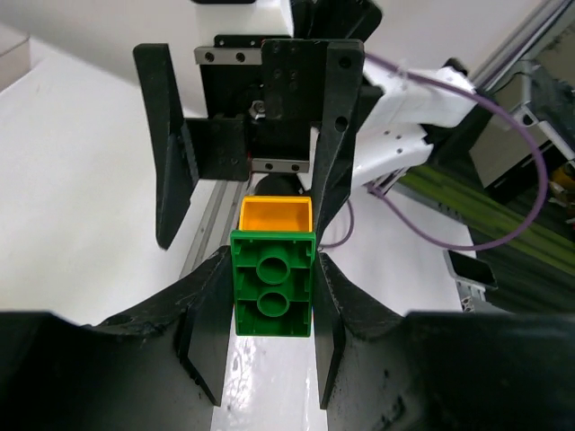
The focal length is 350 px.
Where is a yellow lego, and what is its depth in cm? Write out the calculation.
Pixel: (274, 214)
Edge pixels: (240, 213), (312, 213)
Size in the image = 312 - 240 = 72 px
Real size ≈ 3.3 cm
Distance from the camera = focal length * real size / size in the image = 350 * 3.3 / 72 = 16.0 cm
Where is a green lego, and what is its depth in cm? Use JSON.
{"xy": [274, 296], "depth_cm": 14.7}
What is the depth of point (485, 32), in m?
0.599
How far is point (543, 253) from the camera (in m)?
3.070
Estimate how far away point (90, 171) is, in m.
0.540
